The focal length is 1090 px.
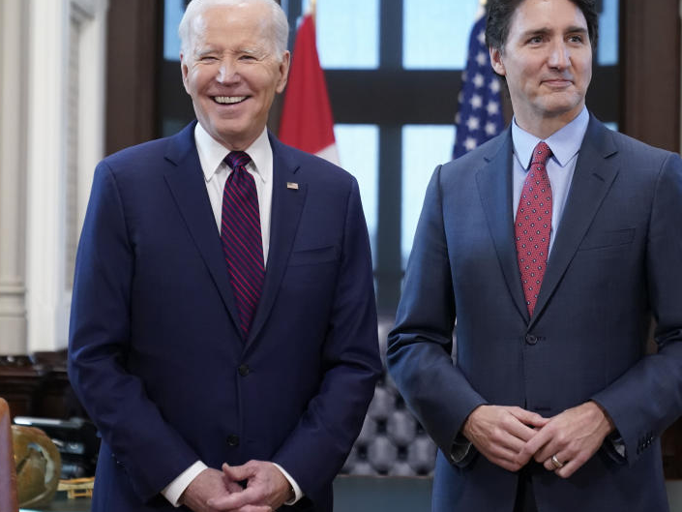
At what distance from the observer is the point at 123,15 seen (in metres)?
5.44

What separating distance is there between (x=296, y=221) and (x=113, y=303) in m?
0.36

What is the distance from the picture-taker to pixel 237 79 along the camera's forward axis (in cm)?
193

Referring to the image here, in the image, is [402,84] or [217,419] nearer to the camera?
[217,419]

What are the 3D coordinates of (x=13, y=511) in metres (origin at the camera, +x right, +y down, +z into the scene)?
(-0.63, 0.49, 2.11)

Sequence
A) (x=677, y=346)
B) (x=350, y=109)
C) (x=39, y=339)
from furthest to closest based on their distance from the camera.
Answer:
(x=350, y=109) → (x=39, y=339) → (x=677, y=346)

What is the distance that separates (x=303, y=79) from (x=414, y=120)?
0.87 metres

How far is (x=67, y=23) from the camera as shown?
4862 millimetres

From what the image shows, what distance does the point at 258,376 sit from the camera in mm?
1927

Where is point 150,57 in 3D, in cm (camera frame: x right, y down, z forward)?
(-95, -99, 544)

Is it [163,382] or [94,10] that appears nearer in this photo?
[163,382]

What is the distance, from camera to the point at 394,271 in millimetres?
6038

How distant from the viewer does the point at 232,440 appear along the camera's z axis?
1910mm

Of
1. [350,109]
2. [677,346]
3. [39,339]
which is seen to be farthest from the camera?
[350,109]

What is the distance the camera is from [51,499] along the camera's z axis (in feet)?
8.43

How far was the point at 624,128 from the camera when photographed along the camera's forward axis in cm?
530

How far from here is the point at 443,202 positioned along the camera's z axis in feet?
6.97

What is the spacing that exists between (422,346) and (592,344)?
12.6 inches

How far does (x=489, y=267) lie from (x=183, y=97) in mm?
3840

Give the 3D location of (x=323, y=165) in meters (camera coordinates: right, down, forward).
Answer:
(-0.03, -0.17, 2.10)

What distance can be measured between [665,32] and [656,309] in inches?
145

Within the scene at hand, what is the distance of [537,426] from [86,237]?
86 cm

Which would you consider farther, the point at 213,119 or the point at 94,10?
the point at 94,10
